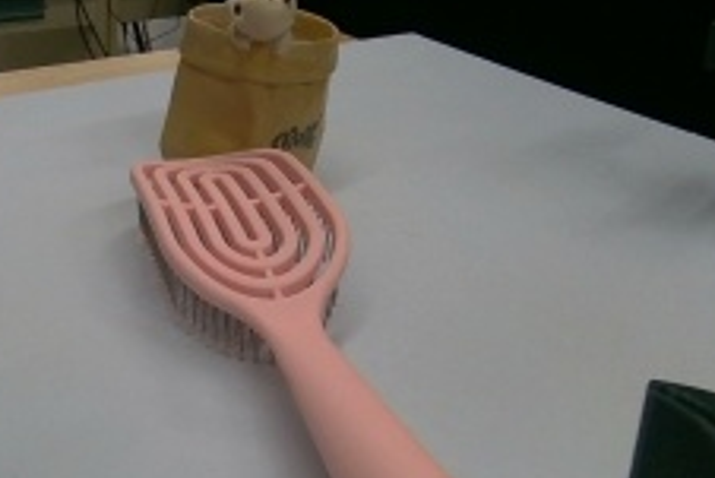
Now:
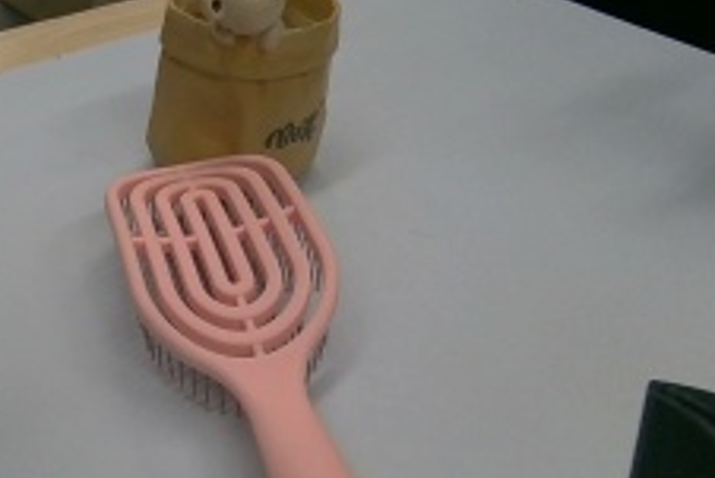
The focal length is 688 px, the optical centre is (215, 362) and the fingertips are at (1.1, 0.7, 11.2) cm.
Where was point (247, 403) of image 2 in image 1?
[269, 335]
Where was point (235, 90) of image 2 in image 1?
[248, 91]
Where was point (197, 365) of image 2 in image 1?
[222, 305]
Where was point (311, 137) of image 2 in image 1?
[311, 146]
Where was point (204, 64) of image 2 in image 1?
[220, 69]
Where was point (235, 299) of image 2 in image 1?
[255, 252]
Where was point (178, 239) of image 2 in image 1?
[201, 206]
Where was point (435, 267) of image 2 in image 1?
[428, 258]
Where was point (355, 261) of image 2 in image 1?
[358, 248]
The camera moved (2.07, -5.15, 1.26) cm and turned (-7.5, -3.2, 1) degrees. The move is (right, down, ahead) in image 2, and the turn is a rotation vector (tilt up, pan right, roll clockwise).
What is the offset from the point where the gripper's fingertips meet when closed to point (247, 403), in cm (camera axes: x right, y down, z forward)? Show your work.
Same point in image 1: (269, 335)
Lens distortion: small
With the camera's turn undone = (269, 335) rotated by (7.5, 3.2, -1) degrees = (308, 242)
Parallax in y = 242 - 403 = -161 px
Pixels from centre = 242 - 362 = -120 px
Depth = (focal length * move down - pixels from centre * move ahead) / parallax = (688 * (-5.15) - (-120) * 1.26) / (-161) = (-3543.2 - (-151.2)) / (-161) = -3392 / (-161) = 21.1 cm
Right of the camera = (x - centre x) * depth / focal length = (247 - 215) * 21.1 / 688 = 1.0 cm
Down from the camera = (y - centre y) * depth / focal length = (403 - 362) * 21.1 / 688 = 1.3 cm
Offset = (right, down, depth) - fingertips = (1.0, 1.3, 21.1) - (1.1, 0.7, 11.2) = (-0.1, 0.6, 9.9) cm
If I closed now, would that point be between the fingertips? no
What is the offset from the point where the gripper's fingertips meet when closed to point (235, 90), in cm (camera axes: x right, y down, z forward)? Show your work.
Same point in image 1: (248, 91)
Lens distortion: small
With the camera's turn undone = (248, 91) rotated by (7.5, 3.2, -1) degrees = (284, -22)
Parallax in y = -22 - 90 = -112 px
Pixels from centre = -22 - 362 = -384 px
Depth = (focal length * move down - pixels from centre * move ahead) / parallax = (688 * (-5.15) - (-384) * 1.26) / (-112) = (-3543.2 - (-483.84)) / (-112) = -3059.36 / (-112) = 27.3 cm
Right of the camera = (x - centre x) * depth / focal length = (235 - 215) * 27.3 / 688 = 0.8 cm
Down from the camera = (y - centre y) * depth / focal length = (90 - 362) * 27.3 / 688 = -10.8 cm
Offset = (right, down, depth) - fingertips = (0.8, -10.8, 27.3) - (1.1, 0.7, 11.2) = (-0.3, -11.5, 16.1) cm
If I closed now, would that point be between the fingertips? no
